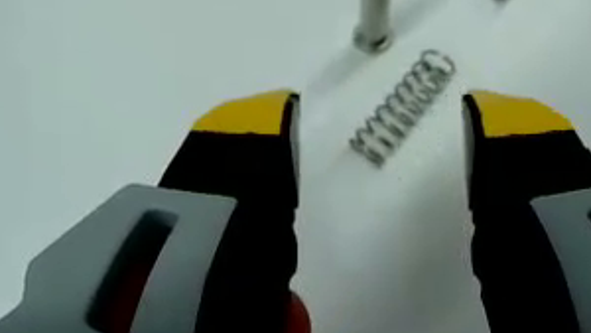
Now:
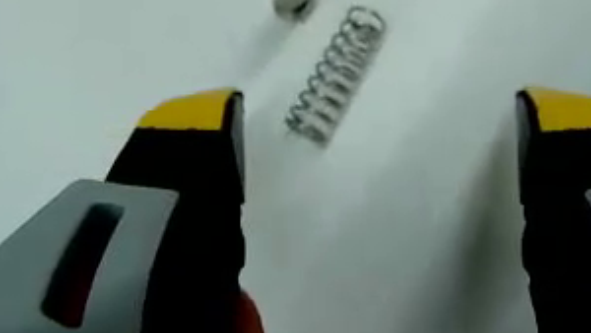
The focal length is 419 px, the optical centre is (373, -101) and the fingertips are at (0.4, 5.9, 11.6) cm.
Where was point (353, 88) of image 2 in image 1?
[416, 120]
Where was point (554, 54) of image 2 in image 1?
out of view
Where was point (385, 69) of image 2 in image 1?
[446, 108]
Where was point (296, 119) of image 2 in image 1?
[359, 140]
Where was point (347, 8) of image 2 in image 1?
[422, 51]
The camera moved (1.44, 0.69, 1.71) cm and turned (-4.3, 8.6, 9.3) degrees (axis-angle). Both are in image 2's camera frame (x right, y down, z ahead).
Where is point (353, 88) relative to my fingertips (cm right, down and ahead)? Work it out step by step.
Same point in image 1: (416, 120)
Lens distortion: too large to triangulate
Depth by eye ≈ 14.2 cm
Right of the camera ≈ -0.7 cm
Down from the camera ≈ 6.9 cm
Offset = (right, down, depth) - fingertips = (-0.7, 6.9, 14.2) - (0.4, 5.9, 11.6) = (-1.1, 1.0, 2.6) cm
Between the fingers? no
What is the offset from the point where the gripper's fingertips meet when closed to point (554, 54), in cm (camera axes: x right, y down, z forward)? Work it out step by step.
Same point in image 1: out of view, so can't triangulate
Depth by eye ≈ 15.1 cm
Right of the camera ≈ 7.4 cm
Down from the camera ≈ 6.3 cm
Offset = (right, down, depth) - fingertips = (7.4, 6.3, 15.1) - (0.4, 5.9, 11.6) = (7.0, 0.4, 3.5) cm
Between the fingers? no
